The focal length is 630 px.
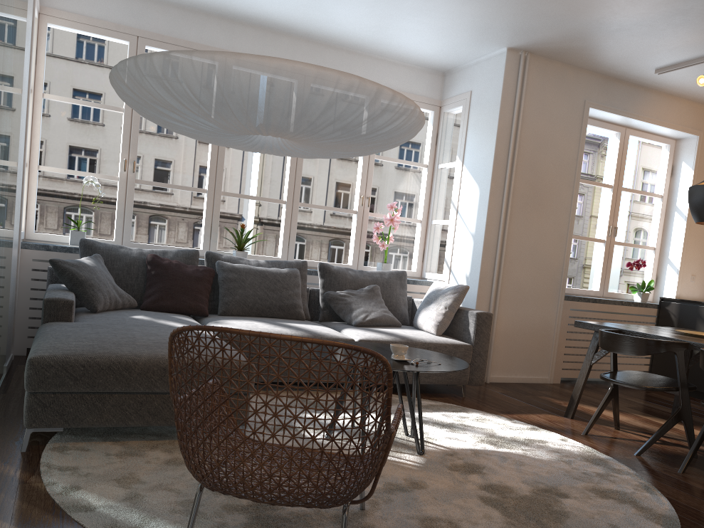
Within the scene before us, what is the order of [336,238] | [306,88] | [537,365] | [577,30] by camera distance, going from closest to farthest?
[306,88] < [577,30] < [537,365] < [336,238]

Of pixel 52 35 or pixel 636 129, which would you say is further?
pixel 52 35

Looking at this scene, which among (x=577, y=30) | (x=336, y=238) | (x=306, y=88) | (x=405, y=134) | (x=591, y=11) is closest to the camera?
(x=306, y=88)

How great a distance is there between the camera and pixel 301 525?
211cm

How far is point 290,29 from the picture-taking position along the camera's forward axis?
5.43 metres

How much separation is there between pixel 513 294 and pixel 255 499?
160 inches

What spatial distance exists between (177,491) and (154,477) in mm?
174

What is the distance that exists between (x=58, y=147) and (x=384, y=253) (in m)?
30.4

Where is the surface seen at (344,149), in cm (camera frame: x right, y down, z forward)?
(-3, -54, 305)

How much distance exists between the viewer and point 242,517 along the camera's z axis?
83.5 inches

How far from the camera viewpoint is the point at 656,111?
237 inches

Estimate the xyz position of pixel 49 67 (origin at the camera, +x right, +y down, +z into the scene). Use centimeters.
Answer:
(-2640, -1704, 5654)

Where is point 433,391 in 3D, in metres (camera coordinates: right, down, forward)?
(0.62, 0.97, 4.73)

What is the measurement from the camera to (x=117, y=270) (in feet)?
14.3

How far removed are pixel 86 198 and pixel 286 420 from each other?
59.0 metres

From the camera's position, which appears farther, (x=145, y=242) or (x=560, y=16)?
(x=145, y=242)

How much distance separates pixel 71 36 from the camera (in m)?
56.6

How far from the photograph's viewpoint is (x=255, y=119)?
265cm

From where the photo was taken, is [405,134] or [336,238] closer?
[405,134]

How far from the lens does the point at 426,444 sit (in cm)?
325

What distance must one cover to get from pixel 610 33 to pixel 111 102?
58800mm

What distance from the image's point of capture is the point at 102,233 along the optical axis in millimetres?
57230

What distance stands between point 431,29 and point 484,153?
1.08m
